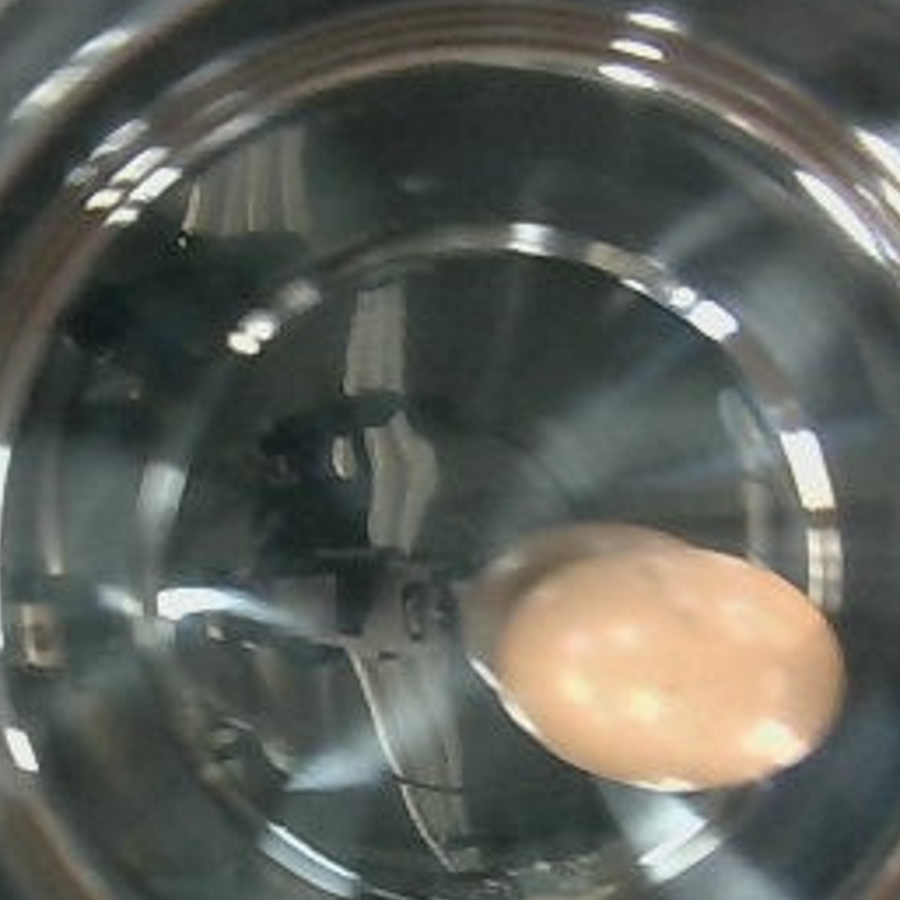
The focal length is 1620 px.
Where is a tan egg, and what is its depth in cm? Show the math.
Pixel: (663, 660)
Opposite edges: (506, 615), (833, 719)
Apparent size = √((833 - 506)² + (719 - 615)²) = 343 px
Physical size ≈ 5.8 cm
Distance = focal length × physical size / apparent size = 1620 × 5.8 / 343 = 27.4 cm
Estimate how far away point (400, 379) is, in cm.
29.6
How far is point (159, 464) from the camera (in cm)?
29.3
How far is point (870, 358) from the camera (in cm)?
28.4
